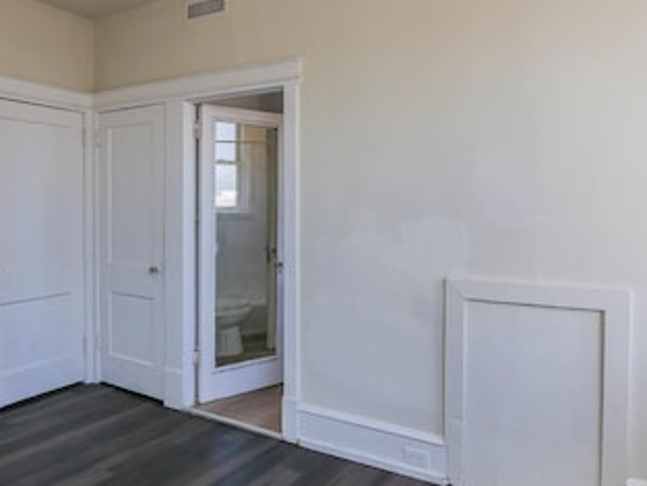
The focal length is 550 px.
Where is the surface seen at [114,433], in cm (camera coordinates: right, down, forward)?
(-127, 114, 325)

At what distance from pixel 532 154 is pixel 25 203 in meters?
3.12

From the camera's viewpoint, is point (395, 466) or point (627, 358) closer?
point (627, 358)

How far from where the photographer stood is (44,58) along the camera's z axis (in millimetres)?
3627

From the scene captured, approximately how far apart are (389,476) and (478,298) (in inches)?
40.2

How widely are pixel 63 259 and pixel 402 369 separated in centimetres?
251

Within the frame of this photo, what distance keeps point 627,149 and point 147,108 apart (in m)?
2.83

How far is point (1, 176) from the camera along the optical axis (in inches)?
134

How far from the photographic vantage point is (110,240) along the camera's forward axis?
3.95 metres

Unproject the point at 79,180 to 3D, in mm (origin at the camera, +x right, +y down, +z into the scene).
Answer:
(-1823, -463, 3907)

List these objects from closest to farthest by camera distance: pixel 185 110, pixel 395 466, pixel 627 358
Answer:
pixel 627 358 → pixel 395 466 → pixel 185 110

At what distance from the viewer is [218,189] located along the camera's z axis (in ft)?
12.6

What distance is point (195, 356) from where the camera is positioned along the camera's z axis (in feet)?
12.2

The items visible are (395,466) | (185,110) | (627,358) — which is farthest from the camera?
(185,110)

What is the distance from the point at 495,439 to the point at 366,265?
3.30ft

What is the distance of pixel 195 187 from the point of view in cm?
367

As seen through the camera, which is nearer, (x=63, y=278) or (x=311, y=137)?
(x=311, y=137)

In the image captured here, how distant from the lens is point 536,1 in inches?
99.9

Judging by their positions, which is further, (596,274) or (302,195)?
(302,195)

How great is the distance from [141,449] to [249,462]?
62 centimetres

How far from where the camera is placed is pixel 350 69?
295 cm

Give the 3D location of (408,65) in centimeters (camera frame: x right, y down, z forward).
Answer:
(41, -90, 281)

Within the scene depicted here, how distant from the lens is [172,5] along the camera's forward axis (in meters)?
3.54
